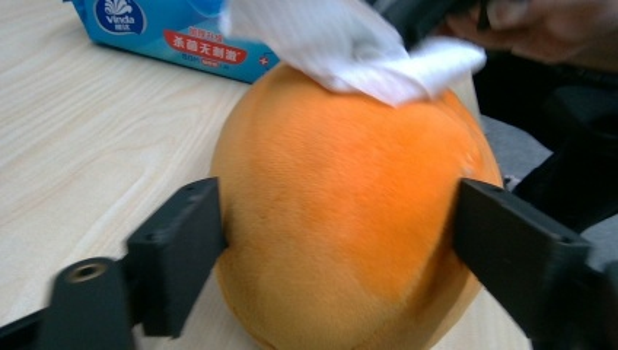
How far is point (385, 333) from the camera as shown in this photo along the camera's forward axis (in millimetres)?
84

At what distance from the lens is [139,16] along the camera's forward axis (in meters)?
0.22

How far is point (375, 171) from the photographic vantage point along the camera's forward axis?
97 millimetres

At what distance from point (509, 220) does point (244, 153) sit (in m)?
0.07

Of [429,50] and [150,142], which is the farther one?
[150,142]

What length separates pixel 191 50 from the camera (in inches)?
9.40

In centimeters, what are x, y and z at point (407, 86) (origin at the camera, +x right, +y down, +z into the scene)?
(3.3, -3.0, 10.6)

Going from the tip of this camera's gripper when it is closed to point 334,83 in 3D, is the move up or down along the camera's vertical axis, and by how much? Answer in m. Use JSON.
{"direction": "up", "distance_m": 0.037}

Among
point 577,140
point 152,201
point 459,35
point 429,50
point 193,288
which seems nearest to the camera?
point 193,288

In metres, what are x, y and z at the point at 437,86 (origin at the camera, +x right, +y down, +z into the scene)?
(0.046, -0.032, 0.113)

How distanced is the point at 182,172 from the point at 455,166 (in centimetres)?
15.0

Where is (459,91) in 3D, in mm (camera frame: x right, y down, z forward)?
(167, -93, 349)

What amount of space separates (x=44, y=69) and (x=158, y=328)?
0.24 meters

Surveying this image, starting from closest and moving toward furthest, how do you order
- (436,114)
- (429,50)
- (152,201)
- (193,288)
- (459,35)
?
1. (193,288)
2. (436,114)
3. (429,50)
4. (152,201)
5. (459,35)

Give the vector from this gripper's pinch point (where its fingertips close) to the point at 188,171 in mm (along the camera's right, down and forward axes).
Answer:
(-81, -10, 74)

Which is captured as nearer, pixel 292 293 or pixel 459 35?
pixel 292 293

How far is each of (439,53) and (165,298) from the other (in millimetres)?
116

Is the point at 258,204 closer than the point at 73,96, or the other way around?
the point at 258,204

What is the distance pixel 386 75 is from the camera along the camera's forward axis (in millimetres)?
101

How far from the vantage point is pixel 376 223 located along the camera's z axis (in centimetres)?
8.6

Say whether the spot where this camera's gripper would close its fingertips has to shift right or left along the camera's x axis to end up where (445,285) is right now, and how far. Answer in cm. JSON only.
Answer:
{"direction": "right", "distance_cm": 3.0}

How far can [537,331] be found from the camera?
2.54 inches

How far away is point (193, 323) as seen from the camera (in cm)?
13.5

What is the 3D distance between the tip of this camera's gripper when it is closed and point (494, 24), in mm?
117

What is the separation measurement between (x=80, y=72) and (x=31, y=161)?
8.8cm

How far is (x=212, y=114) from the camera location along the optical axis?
8.89 inches

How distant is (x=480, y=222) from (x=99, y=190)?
17.7 cm
